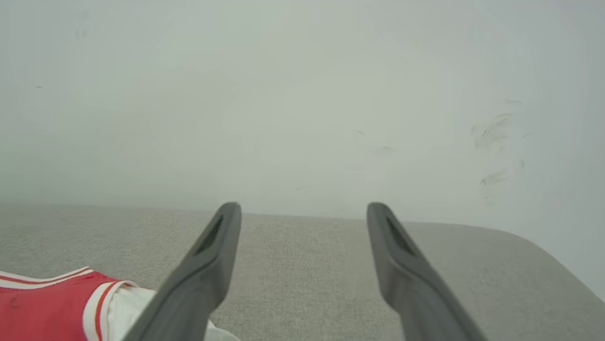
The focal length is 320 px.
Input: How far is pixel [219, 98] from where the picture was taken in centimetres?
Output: Approximately 57.6 cm
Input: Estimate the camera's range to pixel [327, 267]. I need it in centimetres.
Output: Approximately 34.6 cm
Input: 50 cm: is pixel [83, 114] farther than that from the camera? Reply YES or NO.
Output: YES
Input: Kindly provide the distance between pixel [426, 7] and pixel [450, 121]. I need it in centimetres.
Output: Approximately 19.1 cm
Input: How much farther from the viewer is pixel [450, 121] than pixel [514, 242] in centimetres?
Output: Approximately 12.7 cm
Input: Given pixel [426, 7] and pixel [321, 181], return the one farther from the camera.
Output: Pixel [321, 181]
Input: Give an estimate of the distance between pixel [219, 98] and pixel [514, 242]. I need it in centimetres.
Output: Approximately 52.4 cm
